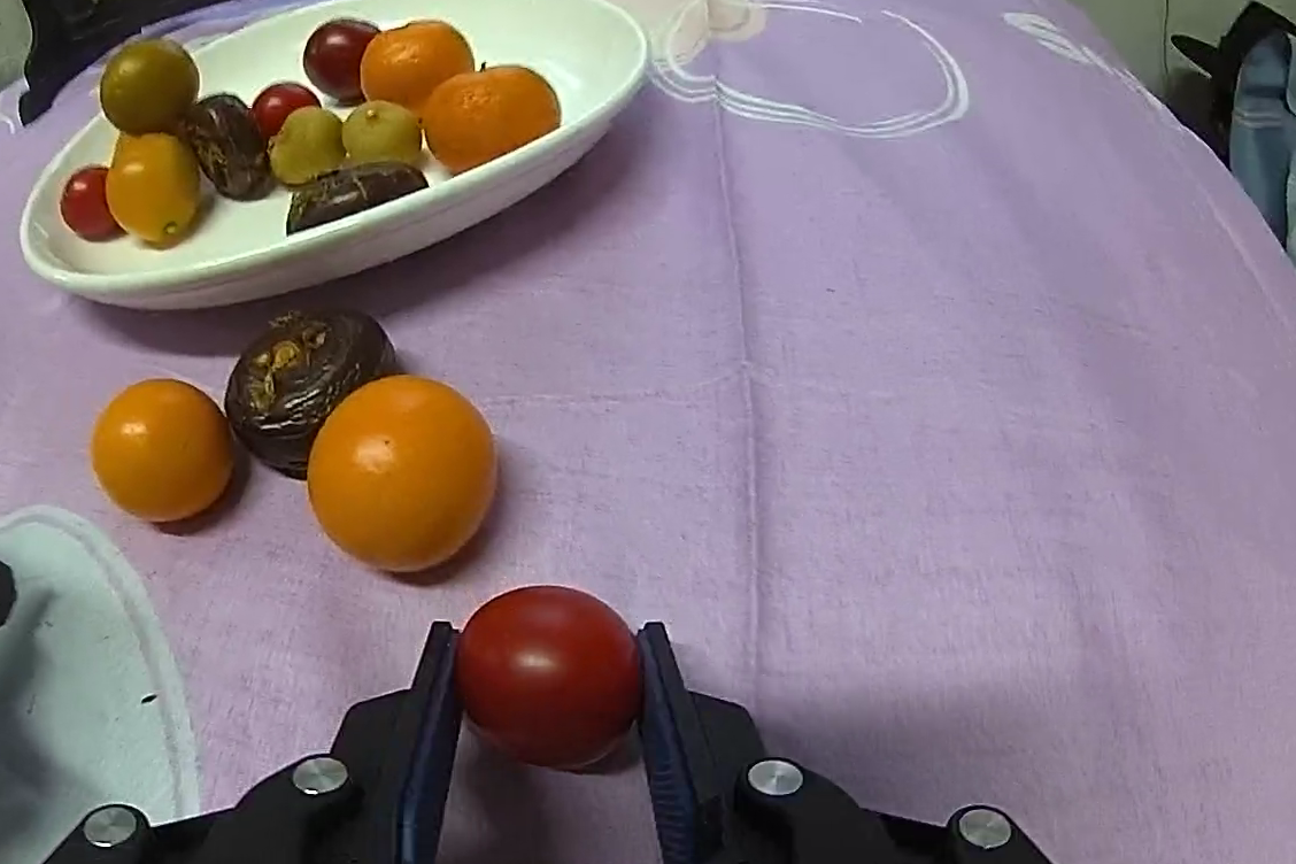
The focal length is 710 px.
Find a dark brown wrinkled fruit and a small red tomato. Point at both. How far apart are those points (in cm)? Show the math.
Dark brown wrinkled fruit: pixel (303, 386), depth ≈ 15.1 cm
Small red tomato: pixel (550, 691), depth ≈ 10.1 cm
Offset across the image ≈ 7.5 cm
Depth offset = 15.1 - 10.1 = 5.0 cm
Straight-line distance = √(offset across the image² + depth offset²) = √(7.5² + 5.0²) = 9.0 cm
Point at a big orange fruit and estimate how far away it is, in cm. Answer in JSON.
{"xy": [401, 472], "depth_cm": 12.6}
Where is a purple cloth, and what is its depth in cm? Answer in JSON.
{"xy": [949, 430], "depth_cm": 14.5}
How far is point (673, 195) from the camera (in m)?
0.209
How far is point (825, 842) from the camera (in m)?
0.064
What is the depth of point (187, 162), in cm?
21.0
